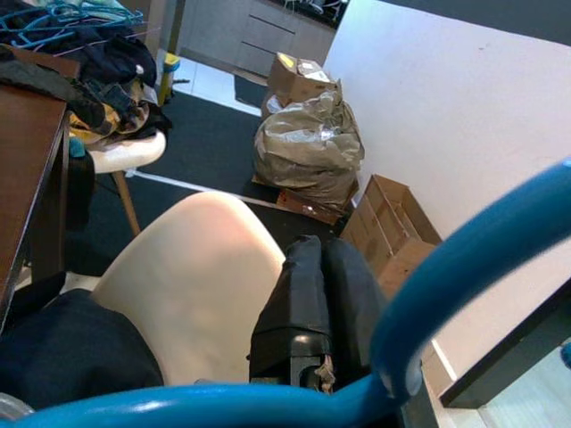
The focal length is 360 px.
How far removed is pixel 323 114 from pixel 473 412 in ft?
4.189

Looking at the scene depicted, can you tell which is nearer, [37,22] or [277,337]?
[277,337]

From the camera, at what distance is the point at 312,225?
1.722 m

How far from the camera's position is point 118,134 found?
0.955 metres

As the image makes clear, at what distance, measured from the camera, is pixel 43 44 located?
808mm

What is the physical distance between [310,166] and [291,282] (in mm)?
1494

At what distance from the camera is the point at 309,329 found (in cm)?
7.1

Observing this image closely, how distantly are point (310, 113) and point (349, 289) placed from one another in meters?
1.618

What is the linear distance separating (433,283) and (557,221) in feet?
0.059

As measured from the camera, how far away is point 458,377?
3.677ft

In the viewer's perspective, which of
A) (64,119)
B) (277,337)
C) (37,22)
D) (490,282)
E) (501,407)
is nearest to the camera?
(490,282)

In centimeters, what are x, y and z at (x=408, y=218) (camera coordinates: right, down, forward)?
(48.1, 3.9, 141.7)

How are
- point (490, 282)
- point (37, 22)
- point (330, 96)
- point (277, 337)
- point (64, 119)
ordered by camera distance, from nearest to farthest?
point (490, 282) < point (277, 337) < point (64, 119) < point (37, 22) < point (330, 96)

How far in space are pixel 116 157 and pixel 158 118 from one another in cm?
19.8

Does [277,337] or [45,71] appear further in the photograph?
[45,71]

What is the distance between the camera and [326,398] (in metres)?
0.065

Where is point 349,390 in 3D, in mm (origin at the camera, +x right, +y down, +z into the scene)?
(12, 33, 65)

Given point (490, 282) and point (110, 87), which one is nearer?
point (490, 282)

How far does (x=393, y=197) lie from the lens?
148.1 centimetres

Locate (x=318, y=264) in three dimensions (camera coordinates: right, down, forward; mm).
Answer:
(8, 13, 85)

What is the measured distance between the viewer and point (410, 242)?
109.6cm

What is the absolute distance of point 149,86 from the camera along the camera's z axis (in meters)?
1.048

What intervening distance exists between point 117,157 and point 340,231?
3.538ft
